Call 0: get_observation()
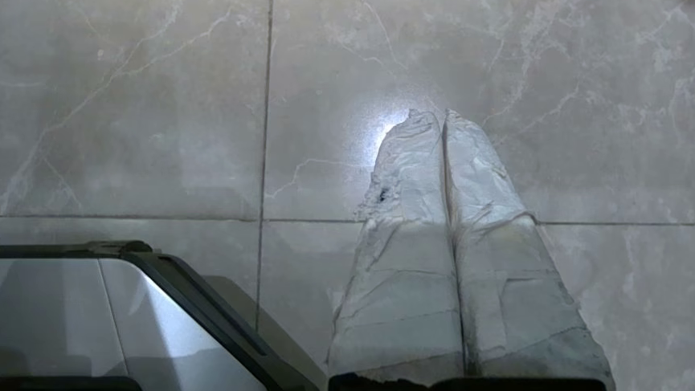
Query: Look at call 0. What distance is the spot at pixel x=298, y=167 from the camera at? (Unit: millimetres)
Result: 628 mm
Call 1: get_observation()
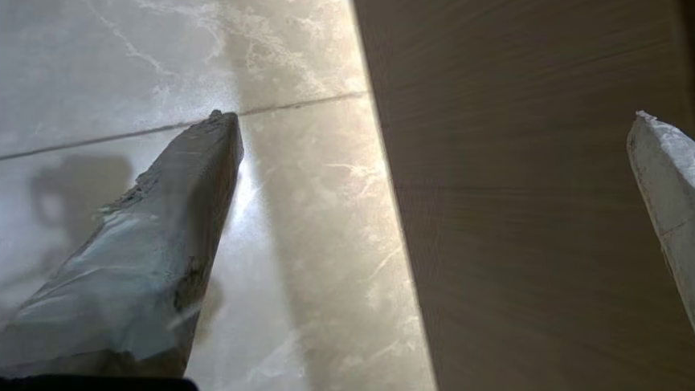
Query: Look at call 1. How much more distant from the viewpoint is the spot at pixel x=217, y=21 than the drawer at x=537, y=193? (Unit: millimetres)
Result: 295 mm
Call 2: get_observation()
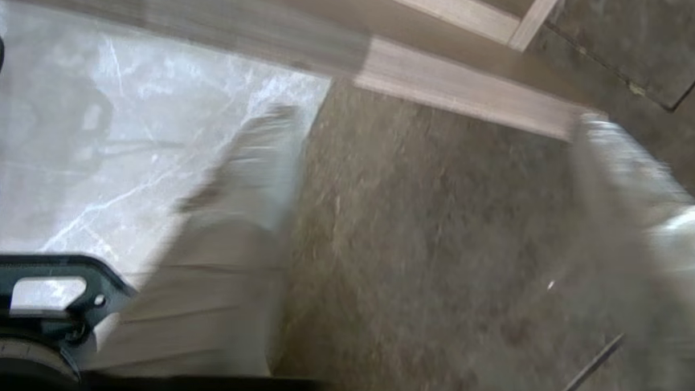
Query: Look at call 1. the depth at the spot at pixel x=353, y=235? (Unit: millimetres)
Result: 601 mm
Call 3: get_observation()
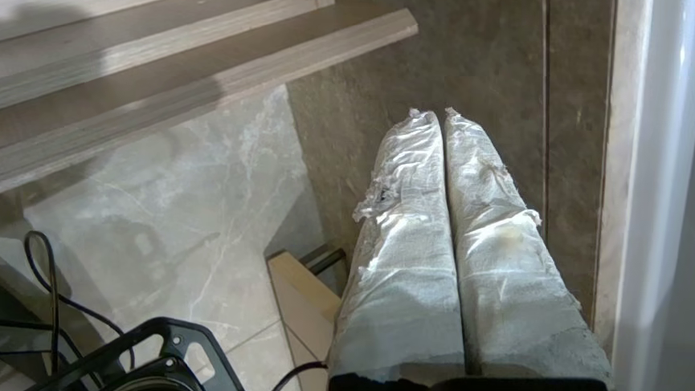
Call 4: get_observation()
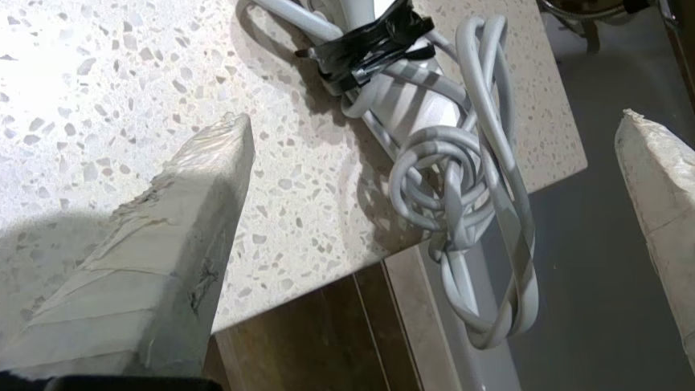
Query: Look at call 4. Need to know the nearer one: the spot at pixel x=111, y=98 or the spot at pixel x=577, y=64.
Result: the spot at pixel x=111, y=98
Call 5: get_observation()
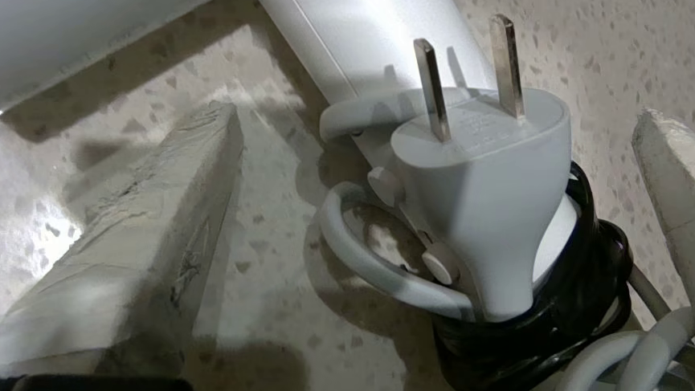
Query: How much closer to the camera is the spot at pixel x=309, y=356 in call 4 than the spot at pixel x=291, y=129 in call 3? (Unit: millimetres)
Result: 192 mm
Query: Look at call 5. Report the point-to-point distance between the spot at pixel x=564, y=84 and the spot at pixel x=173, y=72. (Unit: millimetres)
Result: 139 mm
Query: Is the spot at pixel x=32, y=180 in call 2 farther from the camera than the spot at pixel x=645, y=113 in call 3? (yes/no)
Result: yes
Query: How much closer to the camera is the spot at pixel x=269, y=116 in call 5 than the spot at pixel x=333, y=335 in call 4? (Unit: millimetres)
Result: 496 mm
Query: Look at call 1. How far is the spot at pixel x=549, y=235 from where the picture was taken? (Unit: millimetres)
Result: 252 mm
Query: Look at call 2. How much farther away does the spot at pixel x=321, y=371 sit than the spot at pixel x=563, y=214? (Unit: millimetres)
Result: 304 mm
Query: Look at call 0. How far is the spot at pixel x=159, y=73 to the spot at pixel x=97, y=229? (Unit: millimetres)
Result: 204 mm
